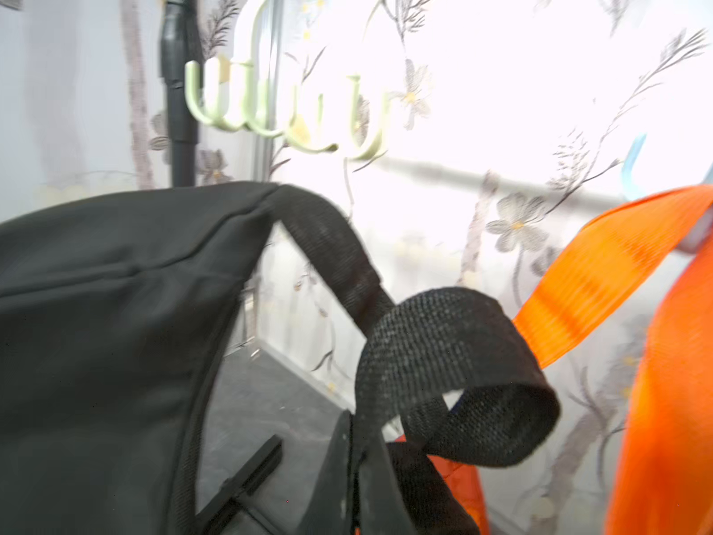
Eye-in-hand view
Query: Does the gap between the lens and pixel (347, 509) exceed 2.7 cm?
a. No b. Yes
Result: b
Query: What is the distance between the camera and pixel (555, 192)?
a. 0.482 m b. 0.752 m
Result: a
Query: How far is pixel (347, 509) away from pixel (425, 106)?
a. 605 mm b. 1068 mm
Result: a
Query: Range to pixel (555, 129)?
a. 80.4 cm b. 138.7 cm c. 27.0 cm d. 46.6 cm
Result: d
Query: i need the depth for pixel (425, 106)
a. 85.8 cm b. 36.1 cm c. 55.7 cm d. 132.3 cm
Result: c
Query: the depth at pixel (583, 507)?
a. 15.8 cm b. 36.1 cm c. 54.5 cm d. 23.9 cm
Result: c
